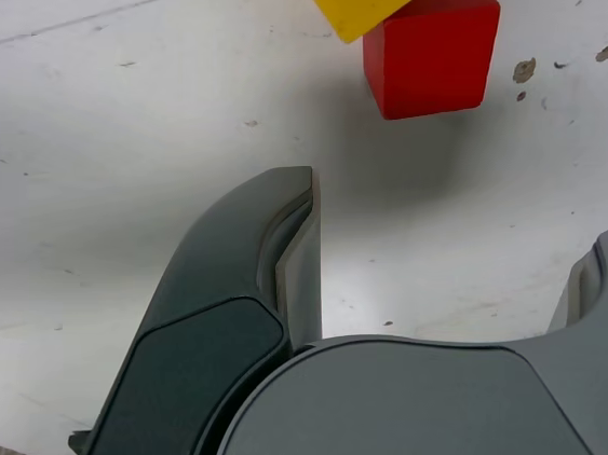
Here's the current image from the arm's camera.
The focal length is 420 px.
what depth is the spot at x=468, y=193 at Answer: Approximately 26.5 centimetres.
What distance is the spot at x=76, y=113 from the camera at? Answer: Approximately 19.4 centimetres.
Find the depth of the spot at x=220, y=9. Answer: Approximately 16.8 centimetres.
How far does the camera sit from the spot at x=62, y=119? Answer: Approximately 19.5 centimetres.
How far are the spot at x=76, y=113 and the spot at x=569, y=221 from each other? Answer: Approximately 31.6 centimetres.
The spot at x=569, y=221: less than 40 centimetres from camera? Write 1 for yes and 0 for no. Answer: 1
